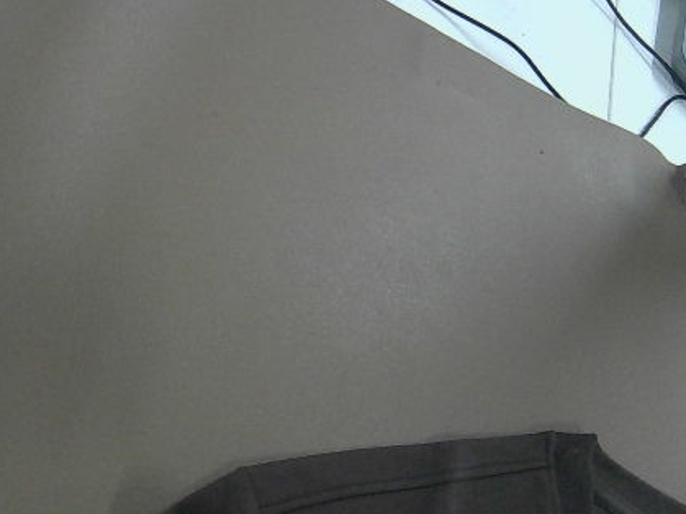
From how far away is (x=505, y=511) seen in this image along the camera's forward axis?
11.88 inches

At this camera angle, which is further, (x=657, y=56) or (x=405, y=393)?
(x=657, y=56)

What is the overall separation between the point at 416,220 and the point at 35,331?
169 millimetres

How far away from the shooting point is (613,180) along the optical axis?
410 mm

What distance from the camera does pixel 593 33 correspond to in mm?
645

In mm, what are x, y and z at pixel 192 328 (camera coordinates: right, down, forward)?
(-54, 26, 271)

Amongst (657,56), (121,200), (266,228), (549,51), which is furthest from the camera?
(657,56)

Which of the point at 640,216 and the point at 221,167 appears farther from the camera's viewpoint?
the point at 640,216

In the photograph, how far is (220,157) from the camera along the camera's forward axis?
11.99 inches

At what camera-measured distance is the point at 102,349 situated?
0.253 m

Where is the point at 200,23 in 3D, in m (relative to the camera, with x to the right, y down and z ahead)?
(-0.062, -0.102, 0.327)

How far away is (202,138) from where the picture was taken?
0.304m

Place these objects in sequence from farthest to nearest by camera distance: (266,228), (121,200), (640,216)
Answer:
(640,216) → (266,228) → (121,200)

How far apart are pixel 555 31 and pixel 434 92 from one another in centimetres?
29.3

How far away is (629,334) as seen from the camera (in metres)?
0.371

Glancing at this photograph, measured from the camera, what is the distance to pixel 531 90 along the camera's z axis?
411 mm

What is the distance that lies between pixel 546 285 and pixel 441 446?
0.100 metres

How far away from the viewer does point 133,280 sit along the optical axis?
0.267m

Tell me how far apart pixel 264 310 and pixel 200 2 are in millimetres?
144

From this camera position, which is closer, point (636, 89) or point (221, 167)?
point (221, 167)

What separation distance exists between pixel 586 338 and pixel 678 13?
1.570 ft

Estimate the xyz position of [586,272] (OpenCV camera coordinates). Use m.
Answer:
(0.115, 0.007, 0.375)

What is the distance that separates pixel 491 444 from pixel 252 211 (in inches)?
5.22
